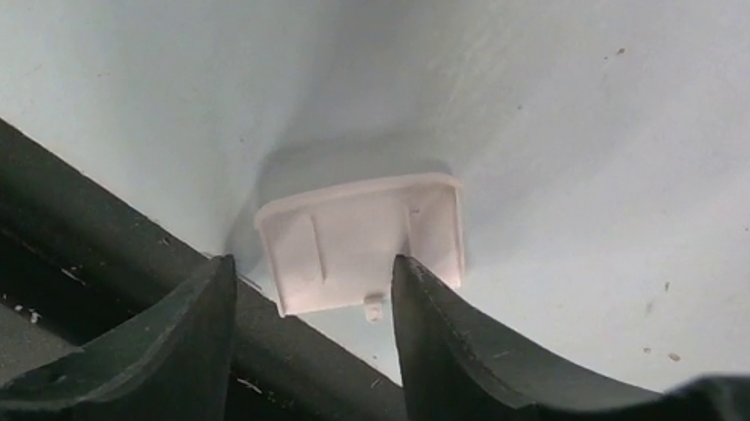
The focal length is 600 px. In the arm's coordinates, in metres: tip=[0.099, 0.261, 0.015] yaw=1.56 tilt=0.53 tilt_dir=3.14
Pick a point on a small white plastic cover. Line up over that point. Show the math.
Small white plastic cover: at (359, 243)
Where the gripper would land: (312, 266)
Error right in the picture ≈ 0.012 m
Error up in the picture ≈ 0.006 m
Picture right, in the arm's axes = (cos(yaw), sin(yaw)) = (cos(1.56), sin(1.56)) = (0.011, 1.000)
Picture up, in the arm's axes = (-sin(yaw), cos(yaw)) = (-1.000, 0.011)
Move = error right · picture right + error up · picture up = 0.012 · (0.011, 1.000) + 0.006 · (-1.000, 0.011) = (-0.006, 0.012) m
Target = tip + move = (0.099, 0.261) + (-0.006, 0.012) = (0.093, 0.273) m
Distance to move = √((-0.006)² + 0.012²) = 0.013 m
Lined up before moving (within 0.02 m)? 0.013 < 0.02, so yes
